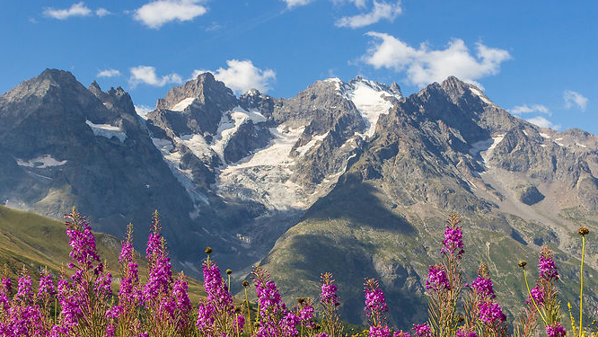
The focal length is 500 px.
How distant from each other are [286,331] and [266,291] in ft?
4.53

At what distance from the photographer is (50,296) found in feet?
42.5

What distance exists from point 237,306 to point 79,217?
14.6ft

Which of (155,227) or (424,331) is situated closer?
(424,331)

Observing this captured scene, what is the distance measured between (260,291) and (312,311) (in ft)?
4.22

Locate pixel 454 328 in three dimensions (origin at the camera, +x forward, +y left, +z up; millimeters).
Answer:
(10182, -3044, -3173)

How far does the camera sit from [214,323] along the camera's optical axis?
10.8 m

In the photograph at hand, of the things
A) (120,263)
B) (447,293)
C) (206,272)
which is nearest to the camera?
(447,293)

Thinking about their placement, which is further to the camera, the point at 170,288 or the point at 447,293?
the point at 170,288

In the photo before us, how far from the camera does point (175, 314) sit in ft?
39.2

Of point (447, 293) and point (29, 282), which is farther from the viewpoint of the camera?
point (29, 282)

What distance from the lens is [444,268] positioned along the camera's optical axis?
10.6 m

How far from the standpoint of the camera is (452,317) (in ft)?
32.1

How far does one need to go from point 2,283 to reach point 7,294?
5.61 feet

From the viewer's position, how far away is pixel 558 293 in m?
9.98

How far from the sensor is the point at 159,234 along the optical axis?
14.0 meters

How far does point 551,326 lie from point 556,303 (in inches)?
23.2

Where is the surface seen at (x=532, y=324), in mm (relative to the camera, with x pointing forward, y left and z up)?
(10112, -4464, -3039)

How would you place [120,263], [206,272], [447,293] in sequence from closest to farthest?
[447,293], [206,272], [120,263]

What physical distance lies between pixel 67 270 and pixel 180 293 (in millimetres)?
2976

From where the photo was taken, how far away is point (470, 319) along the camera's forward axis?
10490mm

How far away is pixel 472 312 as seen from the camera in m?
10.1

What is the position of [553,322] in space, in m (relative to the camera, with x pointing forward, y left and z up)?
(9.43, -4.53, -2.77)
